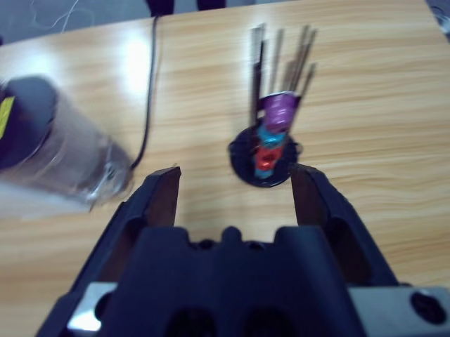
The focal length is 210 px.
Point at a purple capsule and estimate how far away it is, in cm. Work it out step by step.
Pixel: (280, 105)
Opposite edges: (280, 93), (280, 132)
Size in the image = 132 - 93 = 39 px
True size ≈ 3.3 cm
Depth = focal length * true size / size in the image = 210 * 3.3 / 39 = 17.8 cm
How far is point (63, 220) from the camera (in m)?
0.332
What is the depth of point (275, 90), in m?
0.383
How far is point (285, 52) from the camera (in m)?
0.408
